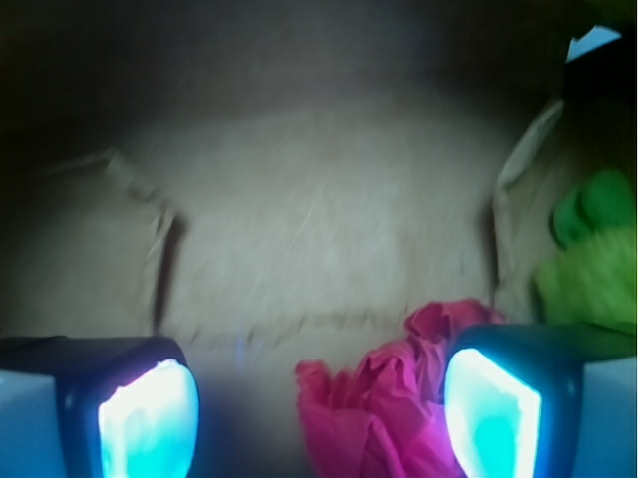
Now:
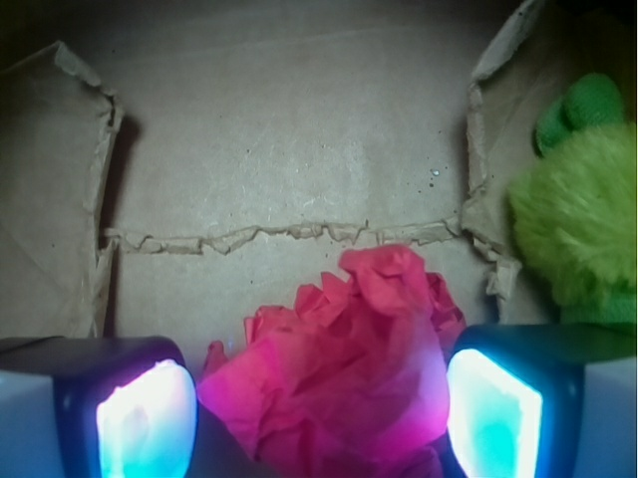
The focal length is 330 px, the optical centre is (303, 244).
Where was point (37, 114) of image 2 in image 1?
[84, 211]
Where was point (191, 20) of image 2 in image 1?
[230, 121]
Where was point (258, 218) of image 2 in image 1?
[303, 309]
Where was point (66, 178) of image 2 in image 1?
[116, 275]
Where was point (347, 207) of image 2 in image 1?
[386, 296]
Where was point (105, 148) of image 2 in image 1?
[155, 247]
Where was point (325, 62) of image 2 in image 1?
[356, 159]
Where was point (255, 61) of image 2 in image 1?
[291, 159]
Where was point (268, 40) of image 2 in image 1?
[302, 140]
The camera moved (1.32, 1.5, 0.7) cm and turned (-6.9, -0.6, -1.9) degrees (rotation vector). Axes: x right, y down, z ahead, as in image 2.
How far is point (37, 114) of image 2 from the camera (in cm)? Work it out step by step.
Match in image 1: (84, 211)
Lens distortion: too large to triangulate
Depth ~ 9.4 cm
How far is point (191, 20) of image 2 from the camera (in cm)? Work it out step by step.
Match in image 1: (230, 121)
Lens distortion: too large to triangulate
Depth ~ 10.0 cm
